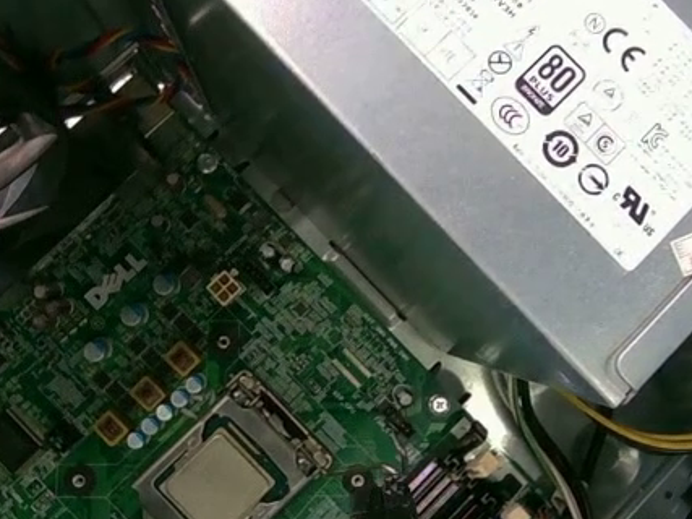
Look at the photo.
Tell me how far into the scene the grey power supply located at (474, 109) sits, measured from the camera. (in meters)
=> Around 0.119 meters.
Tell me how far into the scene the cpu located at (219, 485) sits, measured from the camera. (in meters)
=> Around 0.242 meters.
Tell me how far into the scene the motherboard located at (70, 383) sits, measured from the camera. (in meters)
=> Around 0.246 meters.
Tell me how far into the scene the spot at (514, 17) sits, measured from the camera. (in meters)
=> Around 0.121 meters.
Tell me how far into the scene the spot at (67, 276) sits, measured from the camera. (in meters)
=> Around 0.249 meters.
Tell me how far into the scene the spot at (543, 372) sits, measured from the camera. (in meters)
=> Around 0.140 meters.
